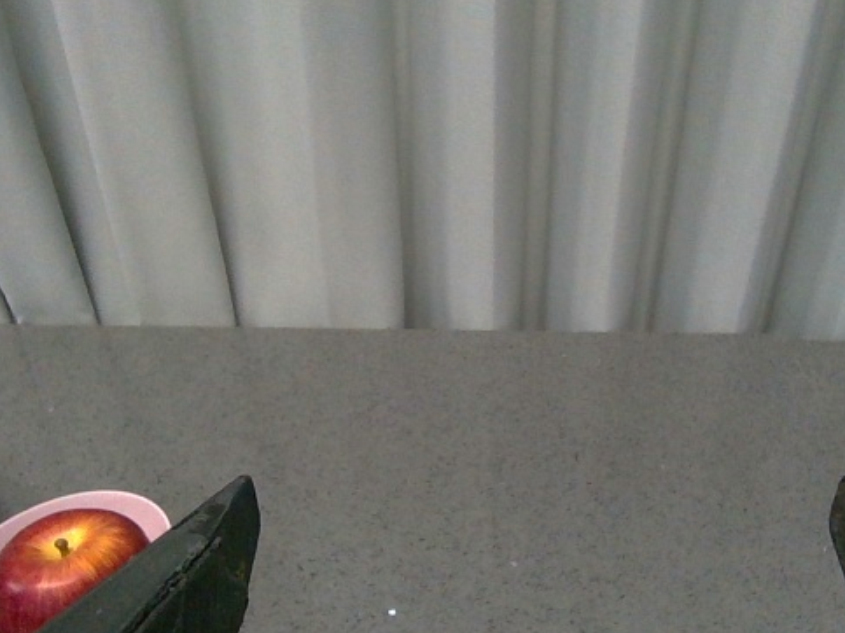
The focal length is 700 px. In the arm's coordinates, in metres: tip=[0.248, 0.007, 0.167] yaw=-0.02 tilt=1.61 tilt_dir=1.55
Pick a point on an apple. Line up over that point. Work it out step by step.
Apple: at (56, 560)
Spot straight below the gripper: below the image
Gap right in the image ~ -0.222 m
Gap up in the image ~ 0.178 m
Image right, in the arm's axes = (cos(yaw), sin(yaw)) = (cos(-0.02), sin(-0.02)) = (1.000, -0.020)
Image up, in the arm's axes = (-sin(yaw), cos(yaw)) = (0.020, 1.000)
Move = gap right * image right + gap up * image up = -0.222 * (1.000, -0.020) + 0.178 * (0.020, 1.000) = (-0.218, 0.182) m
Target = tip + move = (0.248, 0.007) + (-0.218, 0.182) = (0.030, 0.189) m
Length of the move = sqrt((-0.218)**2 + 0.182**2) = 0.284 m
Lined up to begin with (within 0.02 m)? 0.284 >= 0.02, so no
